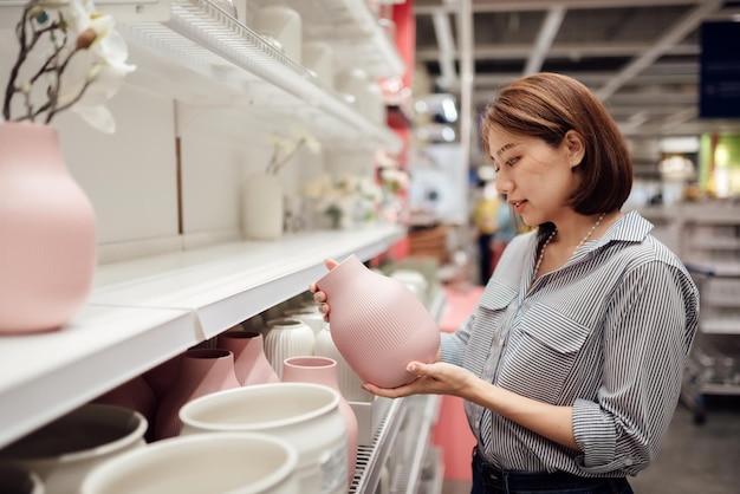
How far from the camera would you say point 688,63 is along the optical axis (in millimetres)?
10812

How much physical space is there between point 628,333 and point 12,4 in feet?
3.94

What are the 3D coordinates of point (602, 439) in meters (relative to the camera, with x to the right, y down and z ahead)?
(0.46, 0.38, 1.30)

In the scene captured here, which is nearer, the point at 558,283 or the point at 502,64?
the point at 558,283

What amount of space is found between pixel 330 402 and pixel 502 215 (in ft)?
31.0

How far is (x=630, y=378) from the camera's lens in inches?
50.4

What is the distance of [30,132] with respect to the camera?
748mm

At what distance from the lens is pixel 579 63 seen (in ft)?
40.1

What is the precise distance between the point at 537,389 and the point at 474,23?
9246 millimetres

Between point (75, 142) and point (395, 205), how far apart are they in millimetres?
3133

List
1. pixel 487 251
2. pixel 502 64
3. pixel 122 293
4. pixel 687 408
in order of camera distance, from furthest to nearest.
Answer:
pixel 502 64, pixel 487 251, pixel 687 408, pixel 122 293

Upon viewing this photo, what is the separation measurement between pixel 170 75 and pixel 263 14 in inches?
16.2

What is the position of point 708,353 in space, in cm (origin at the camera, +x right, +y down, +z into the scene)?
(289, 91, 564)

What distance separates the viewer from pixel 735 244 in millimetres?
5406

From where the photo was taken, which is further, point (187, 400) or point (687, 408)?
point (687, 408)

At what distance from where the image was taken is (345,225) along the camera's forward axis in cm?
334

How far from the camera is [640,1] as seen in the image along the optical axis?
21.6ft

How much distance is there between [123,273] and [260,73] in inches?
22.2

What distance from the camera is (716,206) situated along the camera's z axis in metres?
5.74

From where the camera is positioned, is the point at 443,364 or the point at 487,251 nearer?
the point at 443,364

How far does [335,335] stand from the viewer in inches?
52.6

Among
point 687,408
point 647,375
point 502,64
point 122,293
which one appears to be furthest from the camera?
point 502,64

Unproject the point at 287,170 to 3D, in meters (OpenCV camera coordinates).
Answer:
(-0.41, -0.38, 3.27)
